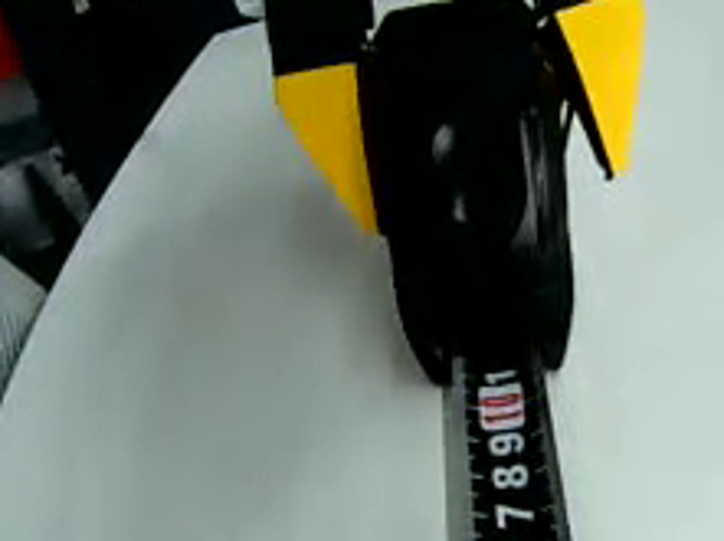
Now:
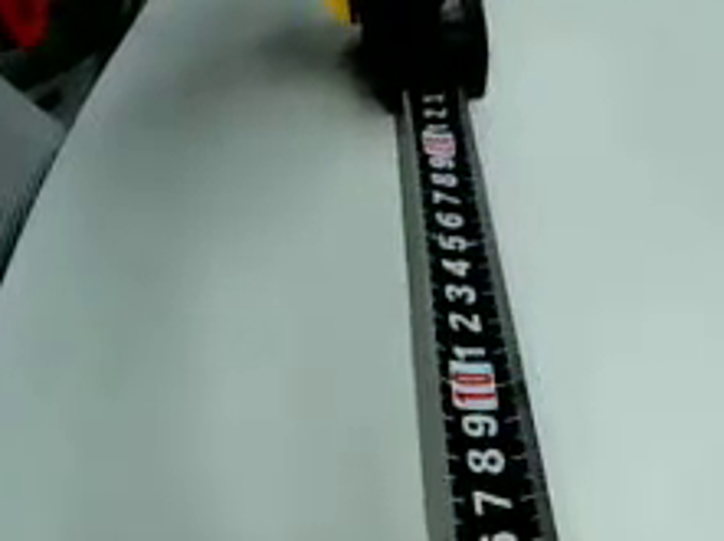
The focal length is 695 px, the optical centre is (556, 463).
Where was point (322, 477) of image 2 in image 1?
out of view
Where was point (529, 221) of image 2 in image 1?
out of view
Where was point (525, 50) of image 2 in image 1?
[607, 305]
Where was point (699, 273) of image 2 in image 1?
out of view
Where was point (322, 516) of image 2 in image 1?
out of view
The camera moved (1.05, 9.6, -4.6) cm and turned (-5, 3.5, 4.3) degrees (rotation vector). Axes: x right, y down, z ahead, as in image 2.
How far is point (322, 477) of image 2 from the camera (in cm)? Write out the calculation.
Match in image 1: out of view, so can't triangulate
Depth by eye ≈ 15.6 cm
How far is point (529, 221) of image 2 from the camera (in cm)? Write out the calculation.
Match in image 1: out of view, so can't triangulate
Depth by eye ≈ 18.9 cm
